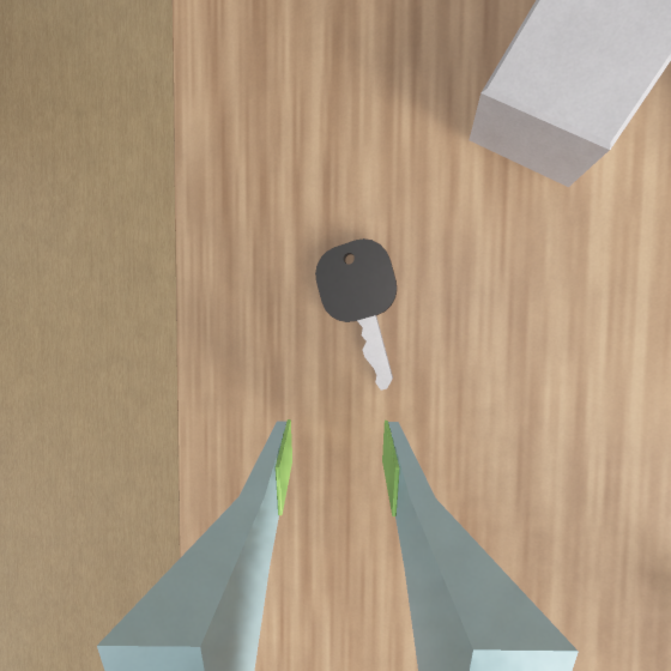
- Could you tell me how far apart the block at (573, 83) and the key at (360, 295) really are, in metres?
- Roughly 0.078 m in a straight line.
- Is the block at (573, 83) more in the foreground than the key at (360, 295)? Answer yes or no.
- yes
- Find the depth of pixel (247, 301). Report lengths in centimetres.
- Roughly 13.8 cm from the viewpoint.
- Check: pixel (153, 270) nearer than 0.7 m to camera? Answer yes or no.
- no
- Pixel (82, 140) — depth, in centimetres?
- It's about 129.9 cm away.
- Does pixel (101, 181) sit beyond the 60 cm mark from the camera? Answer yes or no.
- yes
